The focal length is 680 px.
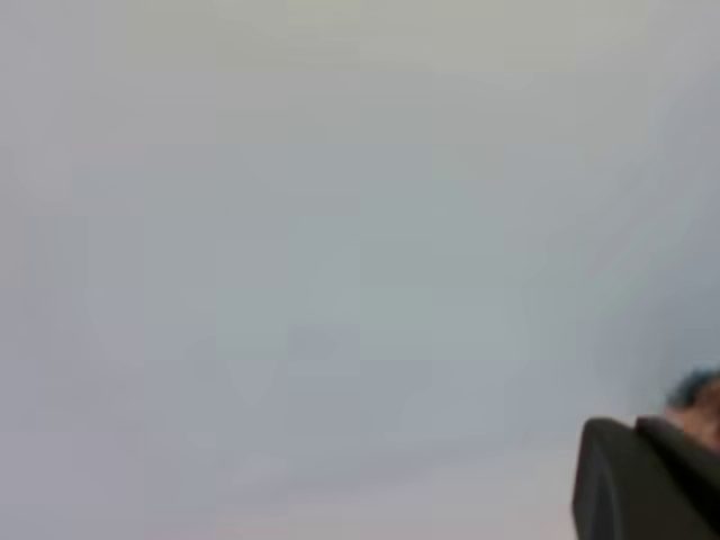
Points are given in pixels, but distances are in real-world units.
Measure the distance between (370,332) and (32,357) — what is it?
0.879 ft

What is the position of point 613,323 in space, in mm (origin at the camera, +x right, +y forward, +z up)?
(247, 640, -31)

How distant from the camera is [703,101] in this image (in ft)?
1.88

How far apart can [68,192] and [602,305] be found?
0.46 meters

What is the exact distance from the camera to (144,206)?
509 mm

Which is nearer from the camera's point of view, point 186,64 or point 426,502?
point 186,64

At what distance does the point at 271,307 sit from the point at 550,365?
27.6 centimetres

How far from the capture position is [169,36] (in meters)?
0.47

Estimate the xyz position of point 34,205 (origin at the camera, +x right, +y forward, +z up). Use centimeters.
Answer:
(-22.3, 49.2, 6.0)

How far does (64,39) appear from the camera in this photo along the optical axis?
46.0 centimetres

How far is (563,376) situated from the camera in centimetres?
65.9

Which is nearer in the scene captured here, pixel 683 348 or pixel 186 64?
pixel 186 64

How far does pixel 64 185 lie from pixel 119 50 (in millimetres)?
102

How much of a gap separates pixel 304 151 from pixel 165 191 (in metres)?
0.11

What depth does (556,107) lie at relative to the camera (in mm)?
557

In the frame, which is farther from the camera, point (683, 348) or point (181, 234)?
point (683, 348)

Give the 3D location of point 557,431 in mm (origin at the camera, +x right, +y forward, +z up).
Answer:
(206, 675, -139)

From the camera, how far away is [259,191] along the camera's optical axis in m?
0.53

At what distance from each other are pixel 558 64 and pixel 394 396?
31.4 cm

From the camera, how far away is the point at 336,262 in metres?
0.56

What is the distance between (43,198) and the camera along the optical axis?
1.611 ft
